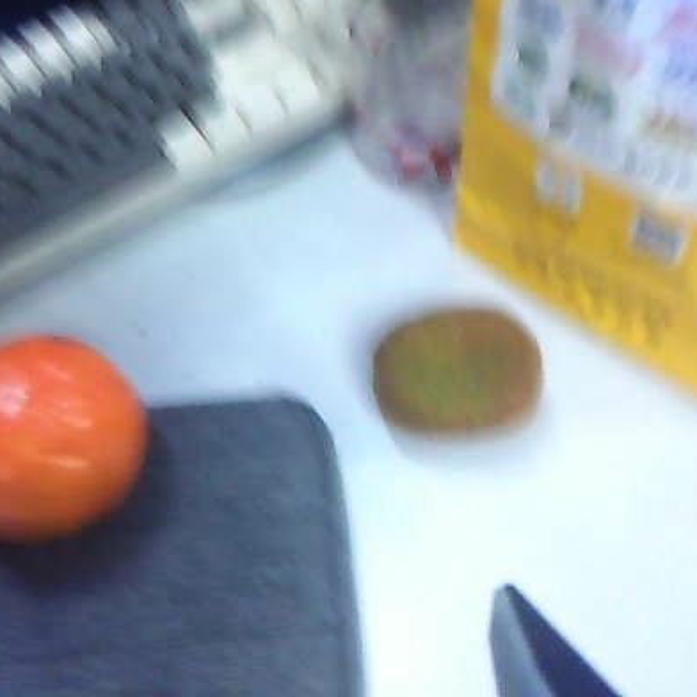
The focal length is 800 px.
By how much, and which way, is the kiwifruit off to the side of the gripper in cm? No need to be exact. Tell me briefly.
Approximately 8 cm right.
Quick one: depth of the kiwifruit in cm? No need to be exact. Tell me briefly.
Around 32 cm.
